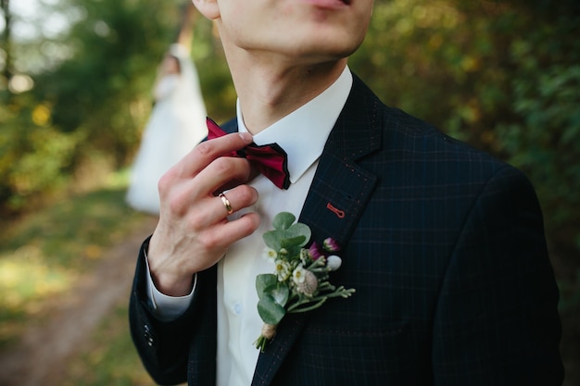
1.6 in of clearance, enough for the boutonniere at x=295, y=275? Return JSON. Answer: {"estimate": false}
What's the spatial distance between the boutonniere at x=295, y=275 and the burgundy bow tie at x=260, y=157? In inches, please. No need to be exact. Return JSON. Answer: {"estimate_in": 5}
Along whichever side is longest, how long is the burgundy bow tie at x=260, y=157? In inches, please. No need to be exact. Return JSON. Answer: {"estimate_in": 4}
